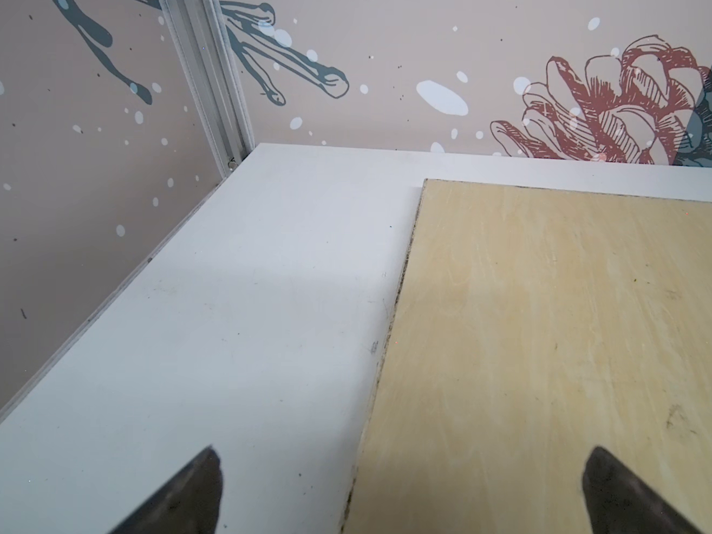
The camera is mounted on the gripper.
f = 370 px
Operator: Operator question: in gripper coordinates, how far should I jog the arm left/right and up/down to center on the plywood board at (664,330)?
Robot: The gripper should go 15.5 cm to the right and 4.5 cm down.
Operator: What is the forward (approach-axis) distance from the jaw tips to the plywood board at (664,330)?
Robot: Approx. 11.1 cm.
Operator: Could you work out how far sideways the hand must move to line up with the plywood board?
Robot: I'd say 15.5 cm to the right.
